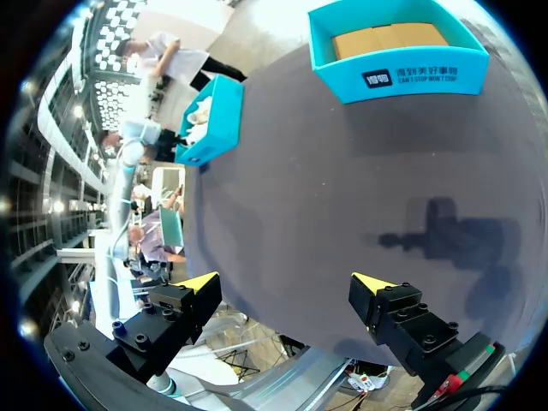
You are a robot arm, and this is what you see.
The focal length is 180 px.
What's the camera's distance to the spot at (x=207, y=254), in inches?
30.4 in
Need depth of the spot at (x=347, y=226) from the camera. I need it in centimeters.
37.3 cm
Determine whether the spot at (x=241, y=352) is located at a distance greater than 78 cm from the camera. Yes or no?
yes
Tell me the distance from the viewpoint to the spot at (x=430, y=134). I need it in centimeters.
25.1 cm
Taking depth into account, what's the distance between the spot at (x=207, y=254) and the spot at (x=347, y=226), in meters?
0.664 m
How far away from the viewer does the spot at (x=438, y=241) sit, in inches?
9.7 in
